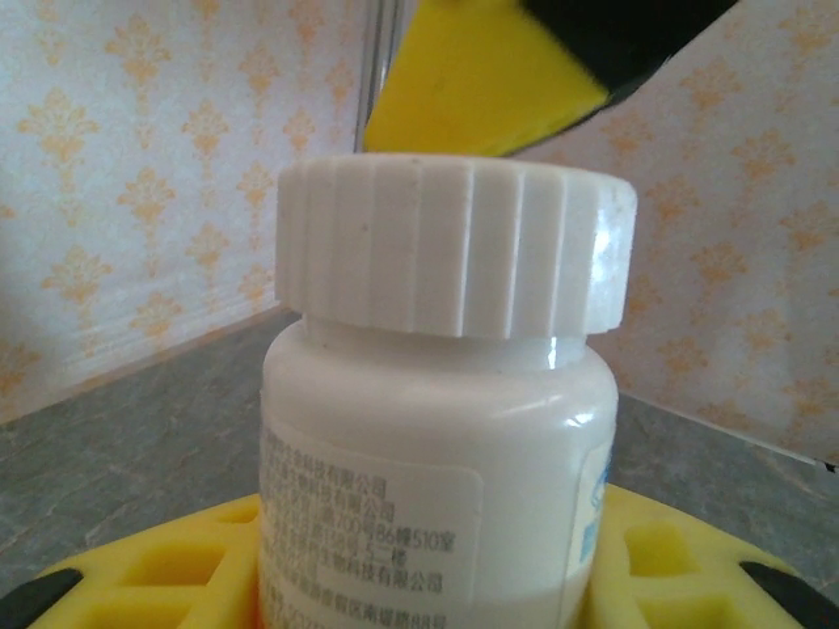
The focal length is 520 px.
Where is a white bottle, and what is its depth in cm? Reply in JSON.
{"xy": [441, 402], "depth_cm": 4.6}
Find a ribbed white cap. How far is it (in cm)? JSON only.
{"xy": [441, 245], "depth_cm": 4.4}
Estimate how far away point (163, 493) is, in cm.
36.6
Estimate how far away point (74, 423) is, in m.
0.417
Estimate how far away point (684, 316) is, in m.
0.630
